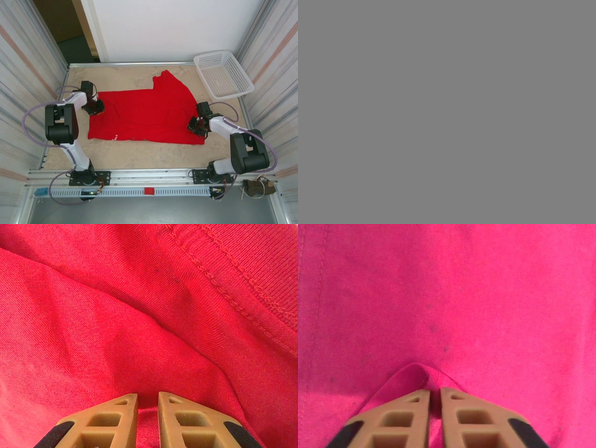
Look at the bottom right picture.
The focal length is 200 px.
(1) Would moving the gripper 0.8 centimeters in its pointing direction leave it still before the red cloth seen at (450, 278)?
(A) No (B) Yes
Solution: (B)
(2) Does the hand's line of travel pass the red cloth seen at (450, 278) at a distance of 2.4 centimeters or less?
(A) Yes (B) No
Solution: (B)
